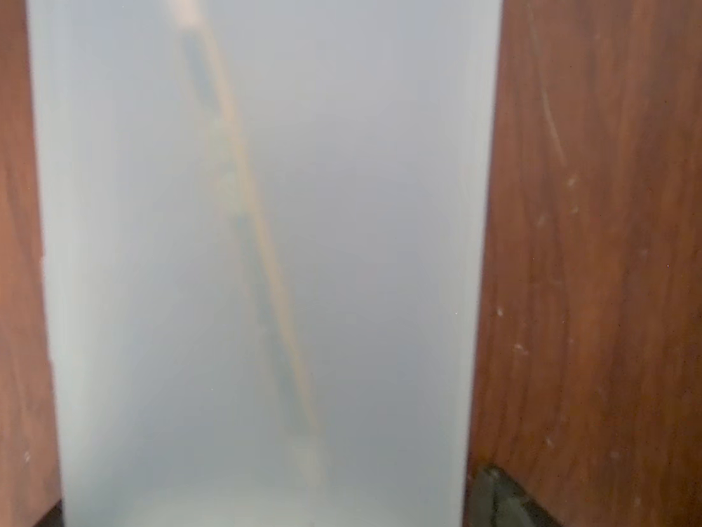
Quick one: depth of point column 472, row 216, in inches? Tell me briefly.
Measured from the camera, point column 472, row 216 is 3.6 in away.
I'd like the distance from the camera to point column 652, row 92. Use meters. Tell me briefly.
The range from the camera to point column 652, row 92 is 0.095 m.
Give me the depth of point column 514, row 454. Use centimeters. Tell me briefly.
The camera sees point column 514, row 454 at a depth of 10.4 cm.
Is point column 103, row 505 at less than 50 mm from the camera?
no
